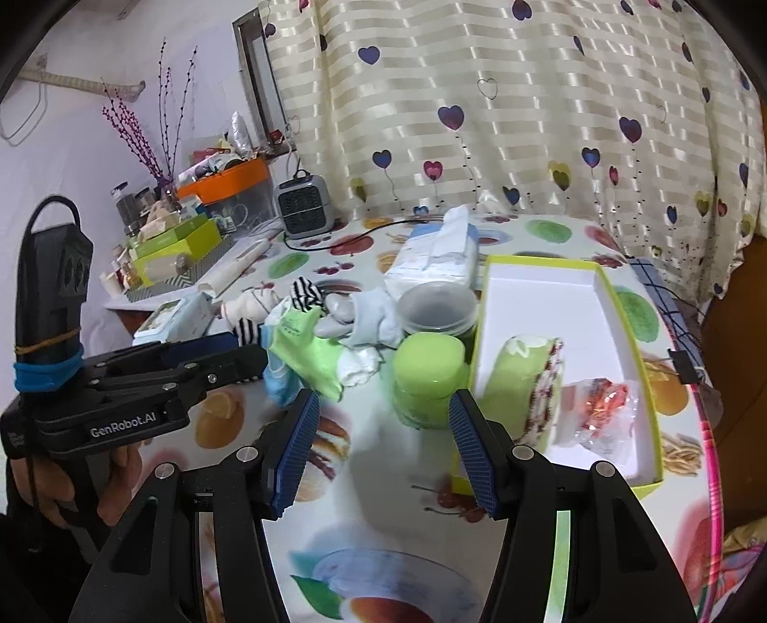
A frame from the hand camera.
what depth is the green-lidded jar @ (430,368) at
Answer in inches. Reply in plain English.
Relative to the camera, the green-lidded jar @ (430,368) sits at a depth of 8 in.
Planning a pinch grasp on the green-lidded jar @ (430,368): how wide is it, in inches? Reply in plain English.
The breadth of the green-lidded jar @ (430,368) is about 2 in.
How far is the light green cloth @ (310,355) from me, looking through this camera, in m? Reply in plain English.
In camera coordinates, the light green cloth @ (310,355) has a depth of 0.28 m.
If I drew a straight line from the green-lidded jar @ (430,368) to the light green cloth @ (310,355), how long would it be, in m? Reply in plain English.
The direct distance between the green-lidded jar @ (430,368) and the light green cloth @ (310,355) works out to 0.13 m.
